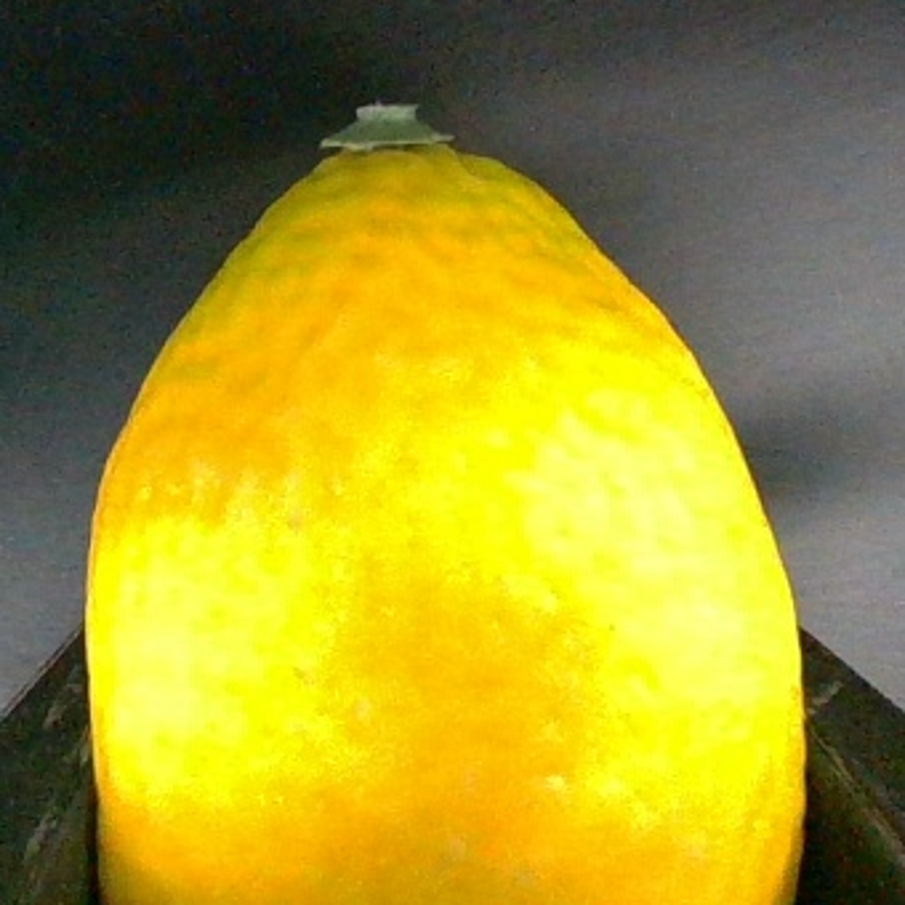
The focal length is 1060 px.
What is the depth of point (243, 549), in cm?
6.5
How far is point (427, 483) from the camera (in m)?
0.064
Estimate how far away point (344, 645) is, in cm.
6.3
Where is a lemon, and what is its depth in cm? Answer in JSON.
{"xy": [440, 589], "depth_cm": 6.3}
